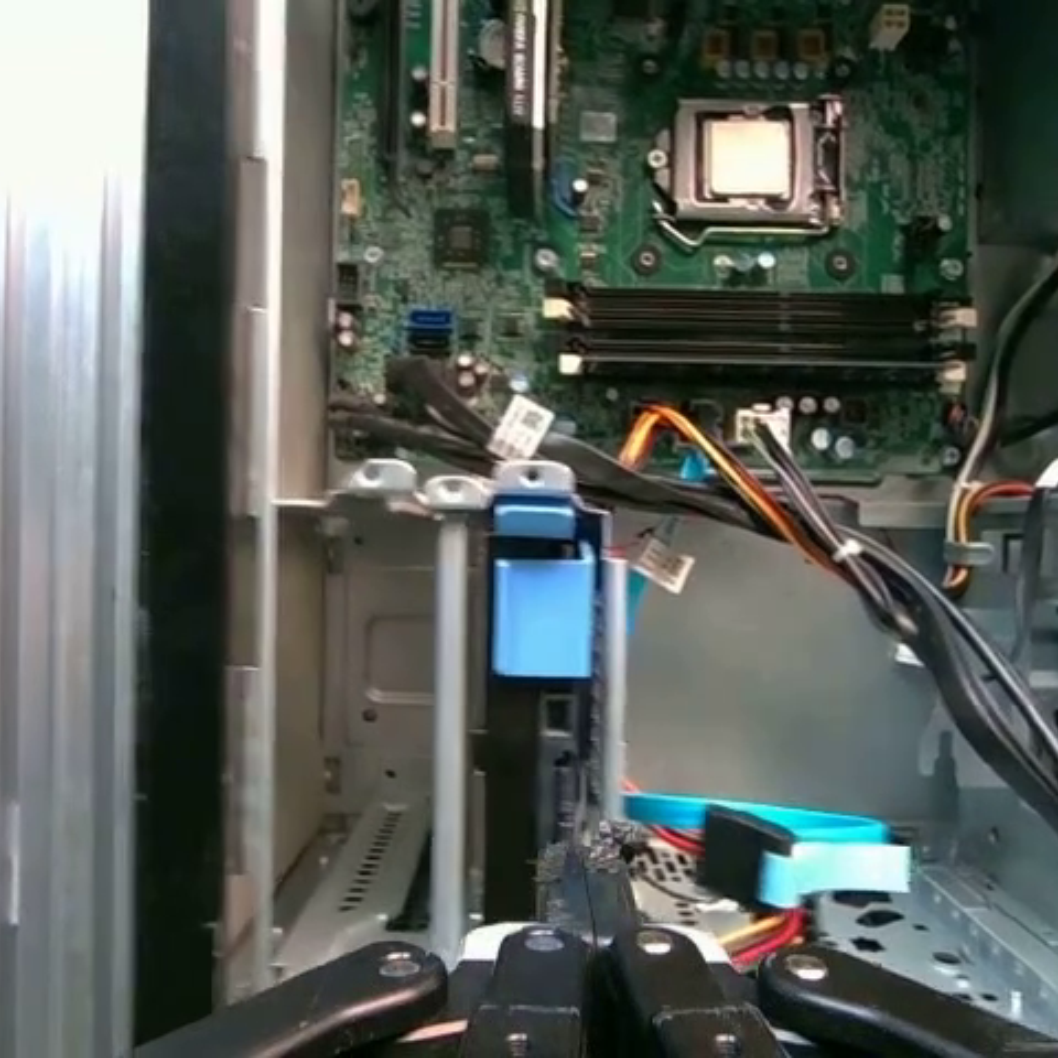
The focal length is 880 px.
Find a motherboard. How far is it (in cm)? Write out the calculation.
Location: (613, 208)
Edges: (338, 241), (968, 241)
Size in pixels = 968 - 338 = 630 px
Actual size ≈ 24.3 cm
Depth = focal length · actual size / size in pixels = 880 · 24.3 / 630 = 33.9 cm
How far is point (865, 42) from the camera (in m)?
0.33
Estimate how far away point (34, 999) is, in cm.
35.3
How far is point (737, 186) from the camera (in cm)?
32.8
